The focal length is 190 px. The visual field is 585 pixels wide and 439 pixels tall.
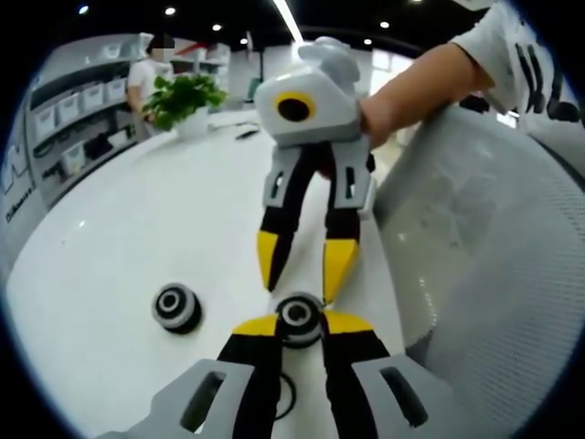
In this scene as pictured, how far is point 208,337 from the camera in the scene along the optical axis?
0.397 feet

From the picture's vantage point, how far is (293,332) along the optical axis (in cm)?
11.4

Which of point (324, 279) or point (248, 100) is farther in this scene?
point (248, 100)

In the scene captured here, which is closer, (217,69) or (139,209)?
(139,209)

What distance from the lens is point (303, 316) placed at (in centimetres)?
12.3

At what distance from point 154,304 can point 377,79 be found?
207.14 inches

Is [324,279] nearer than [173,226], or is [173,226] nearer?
[324,279]

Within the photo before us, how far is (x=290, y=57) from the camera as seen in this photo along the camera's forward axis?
3.32 metres

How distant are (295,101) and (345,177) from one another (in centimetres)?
6.4

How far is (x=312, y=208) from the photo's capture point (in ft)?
0.85

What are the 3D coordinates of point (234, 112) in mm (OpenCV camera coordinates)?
(-505, -880, 1299)

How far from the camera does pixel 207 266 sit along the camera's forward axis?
17.6 centimetres

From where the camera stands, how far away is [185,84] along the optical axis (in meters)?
0.49

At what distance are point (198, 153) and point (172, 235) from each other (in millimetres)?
368

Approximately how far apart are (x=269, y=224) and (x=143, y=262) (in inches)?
6.47

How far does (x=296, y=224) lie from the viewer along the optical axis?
0.551 feet

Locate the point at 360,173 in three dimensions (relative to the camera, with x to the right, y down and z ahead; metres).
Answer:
(0.044, -0.036, 0.129)
